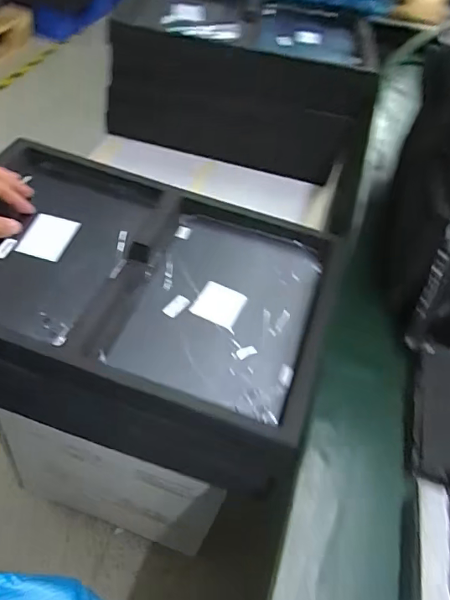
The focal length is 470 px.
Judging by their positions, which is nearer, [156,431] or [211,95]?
[156,431]

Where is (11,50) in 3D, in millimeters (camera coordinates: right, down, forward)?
(-965, -1088, 2230)

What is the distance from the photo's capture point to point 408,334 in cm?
48.1

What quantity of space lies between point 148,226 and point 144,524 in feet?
2.108

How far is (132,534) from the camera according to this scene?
3.221 ft

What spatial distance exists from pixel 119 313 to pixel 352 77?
0.610m

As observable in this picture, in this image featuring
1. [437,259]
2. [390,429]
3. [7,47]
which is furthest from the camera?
[7,47]

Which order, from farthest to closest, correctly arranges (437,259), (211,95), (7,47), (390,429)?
(7,47) → (211,95) → (437,259) → (390,429)

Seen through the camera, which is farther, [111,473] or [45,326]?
[111,473]

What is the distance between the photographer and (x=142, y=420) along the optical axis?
0.427 metres

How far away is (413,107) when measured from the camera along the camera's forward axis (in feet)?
2.924

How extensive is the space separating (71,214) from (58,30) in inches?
92.10

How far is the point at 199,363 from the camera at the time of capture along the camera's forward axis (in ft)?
1.424

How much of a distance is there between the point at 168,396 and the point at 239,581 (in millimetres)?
718

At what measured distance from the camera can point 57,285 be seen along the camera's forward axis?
18.99 inches

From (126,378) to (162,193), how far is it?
0.926 ft

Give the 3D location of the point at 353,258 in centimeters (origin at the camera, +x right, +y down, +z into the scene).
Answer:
(15.2, -4.5, 60.6)

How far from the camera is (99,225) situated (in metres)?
0.566

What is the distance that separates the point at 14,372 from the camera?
434 millimetres

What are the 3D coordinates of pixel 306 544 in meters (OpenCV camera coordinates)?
(0.061, 0.185, 0.338)

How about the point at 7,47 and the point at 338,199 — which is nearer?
the point at 338,199

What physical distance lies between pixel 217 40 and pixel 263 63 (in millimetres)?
94

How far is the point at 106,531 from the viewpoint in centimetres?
99.1
